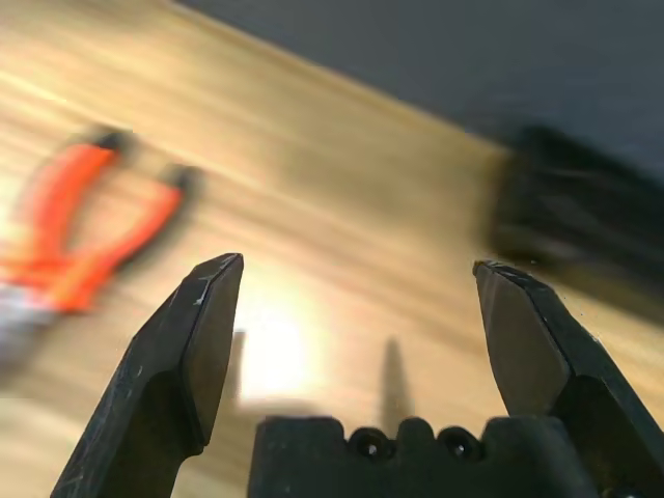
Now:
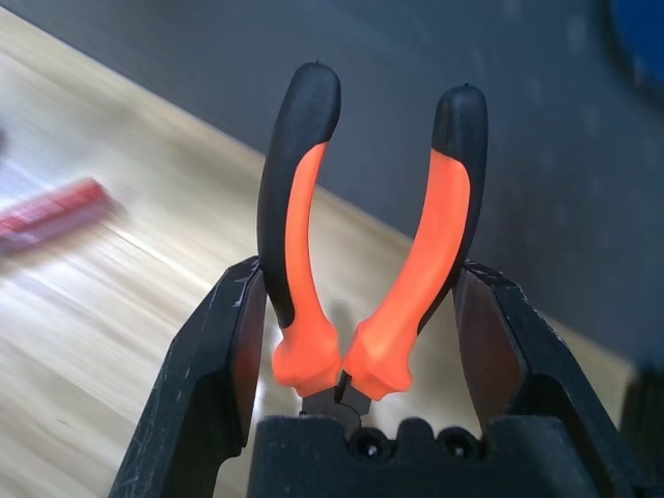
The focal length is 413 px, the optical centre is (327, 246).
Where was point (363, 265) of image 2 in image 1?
[209, 68]
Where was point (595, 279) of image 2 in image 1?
[426, 27]
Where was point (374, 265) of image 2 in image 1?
[221, 67]
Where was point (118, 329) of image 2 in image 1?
out of view
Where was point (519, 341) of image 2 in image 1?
on the gripper
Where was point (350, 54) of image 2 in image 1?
out of view
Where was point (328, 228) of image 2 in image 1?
[170, 36]
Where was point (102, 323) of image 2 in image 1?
out of view
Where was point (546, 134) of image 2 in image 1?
out of view
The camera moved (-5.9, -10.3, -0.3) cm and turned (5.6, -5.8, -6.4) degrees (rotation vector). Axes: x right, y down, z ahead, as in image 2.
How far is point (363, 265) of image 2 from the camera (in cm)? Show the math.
Match in image 1: (209, 68)
Lens distortion: small
Without the rotation = (209, 68) rotated by (-5.6, 5.8, 6.4) degrees = (274, 108)
Disparity in y = 108 - 265 = -157 px
Pixels from centre = 108 - 246 = -138 px
Depth = (focal length * move down - pixels from centre * move ahead) / disparity = (413 * (-10.3) - (-138) * (-0.3)) / (-157) = (-4253.9 - 41.4) / (-157) = -4295.3 / (-157) = 27.4 cm
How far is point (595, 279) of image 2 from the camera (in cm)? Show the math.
Match in image 1: (426, 27)
Lens distortion: small
Without the rotation = (426, 27) rotated by (-5.6, 5.8, 6.4) degrees = (487, 85)
Disparity in y = 85 - 279 = -194 px
Pixels from centre = 85 - 246 = -161 px
Depth = (focal length * move down - pixels from centre * move ahead) / disparity = (413 * (-10.3) - (-161) * (-0.3)) / (-194) = (-4253.9 - 48.3) / (-194) = -4302.2 / (-194) = 22.2 cm
